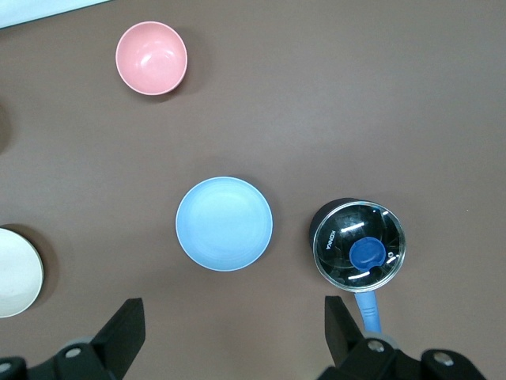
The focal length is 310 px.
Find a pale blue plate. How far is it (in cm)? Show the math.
Location: (223, 224)
Edge pixels: (175, 224), (273, 224)
Apparent size = 273 − 175 = 98 px
Actual size ≈ 20.1 cm
Depth = focal length × actual size ÷ apparent size = 310 × 20.1 ÷ 98 = 63.6 cm
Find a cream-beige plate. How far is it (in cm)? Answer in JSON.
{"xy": [14, 271], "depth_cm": 64.4}
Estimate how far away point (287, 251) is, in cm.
65.8
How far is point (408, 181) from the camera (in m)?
0.635
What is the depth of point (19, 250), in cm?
63.9
